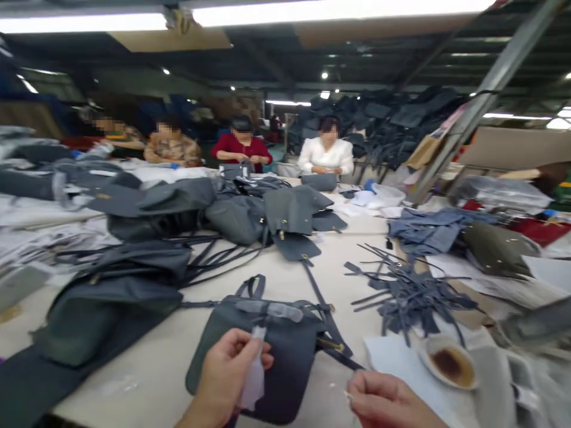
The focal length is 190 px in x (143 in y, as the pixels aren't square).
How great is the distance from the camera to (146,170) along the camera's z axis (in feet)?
5.064

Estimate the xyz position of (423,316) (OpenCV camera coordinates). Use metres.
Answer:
(0.404, 0.401, 0.545)

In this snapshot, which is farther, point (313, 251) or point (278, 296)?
point (313, 251)

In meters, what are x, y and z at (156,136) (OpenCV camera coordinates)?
(-1.101, -0.890, 1.616)

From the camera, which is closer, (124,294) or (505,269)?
(124,294)

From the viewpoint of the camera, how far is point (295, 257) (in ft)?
2.508

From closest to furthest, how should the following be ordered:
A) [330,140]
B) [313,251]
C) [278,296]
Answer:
1. [278,296]
2. [313,251]
3. [330,140]

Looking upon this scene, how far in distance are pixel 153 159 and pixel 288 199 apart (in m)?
1.626

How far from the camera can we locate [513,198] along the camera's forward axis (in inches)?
45.59

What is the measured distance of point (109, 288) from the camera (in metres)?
0.468

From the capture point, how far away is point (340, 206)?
3.877 feet

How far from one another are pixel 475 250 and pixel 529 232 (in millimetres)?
465

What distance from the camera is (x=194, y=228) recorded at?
864 millimetres

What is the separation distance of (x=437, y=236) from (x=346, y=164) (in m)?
1.037

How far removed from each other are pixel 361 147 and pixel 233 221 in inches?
80.44

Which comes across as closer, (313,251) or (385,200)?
(313,251)

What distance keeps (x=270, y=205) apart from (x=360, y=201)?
0.733m

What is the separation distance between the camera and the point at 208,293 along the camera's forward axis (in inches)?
26.45

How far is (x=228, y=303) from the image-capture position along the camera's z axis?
0.372m

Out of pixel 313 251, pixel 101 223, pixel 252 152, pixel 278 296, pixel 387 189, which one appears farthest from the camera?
pixel 252 152

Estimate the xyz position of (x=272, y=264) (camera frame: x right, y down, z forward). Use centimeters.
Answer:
(-4.9, 26.7, 75.0)

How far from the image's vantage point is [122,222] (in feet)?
2.400

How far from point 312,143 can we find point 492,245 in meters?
1.401
